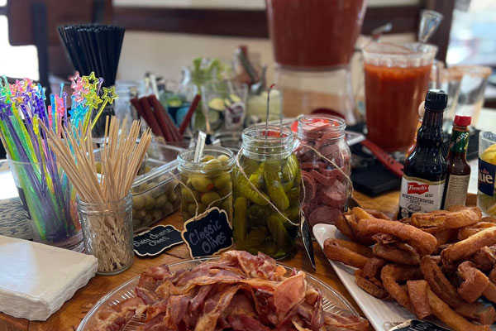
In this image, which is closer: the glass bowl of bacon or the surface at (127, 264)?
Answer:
The glass bowl of bacon
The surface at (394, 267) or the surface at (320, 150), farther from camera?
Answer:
The surface at (320, 150)
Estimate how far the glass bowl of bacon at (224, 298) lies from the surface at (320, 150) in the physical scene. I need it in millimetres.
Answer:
285 mm
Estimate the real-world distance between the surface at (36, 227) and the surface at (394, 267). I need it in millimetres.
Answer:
455 mm
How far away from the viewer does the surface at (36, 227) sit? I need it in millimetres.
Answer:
883 mm
